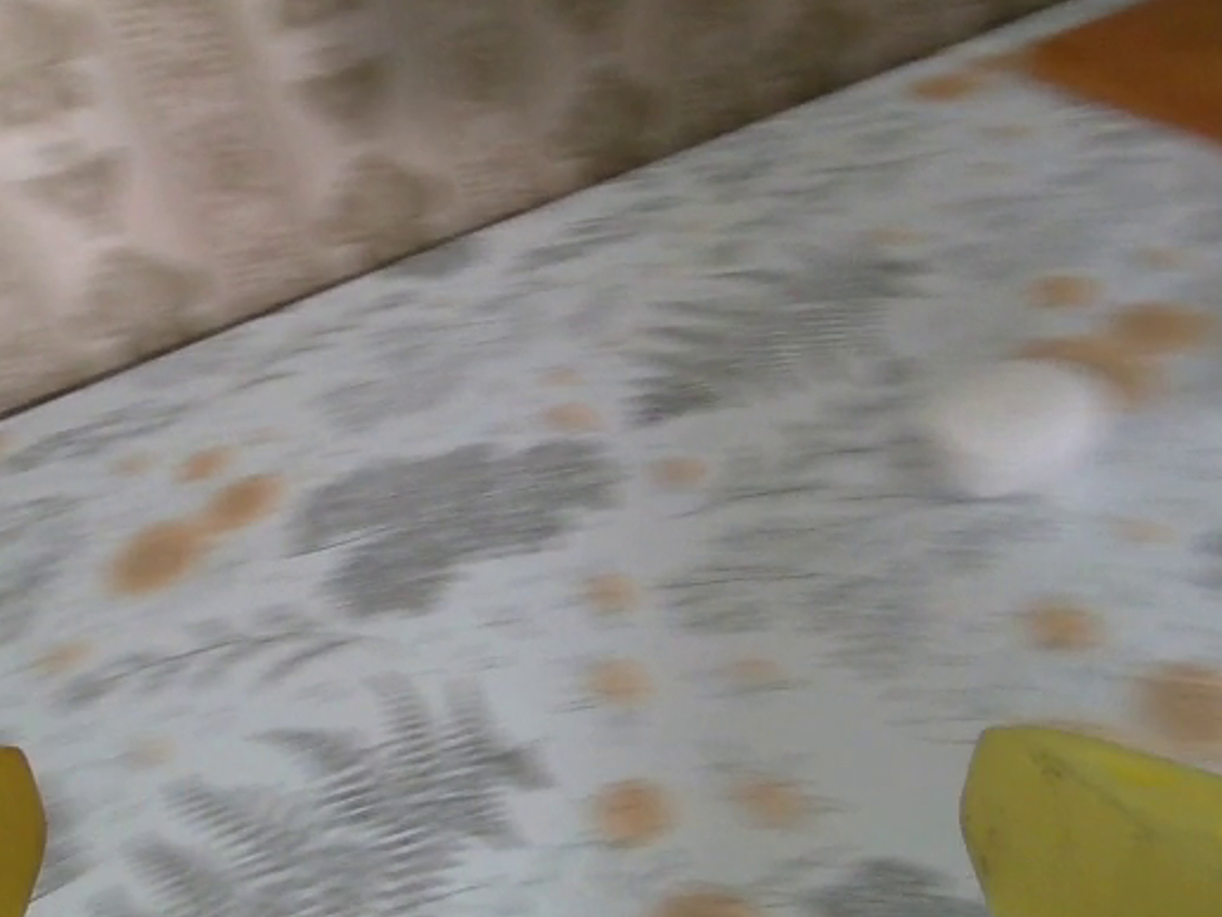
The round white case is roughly 5.8 cm across.
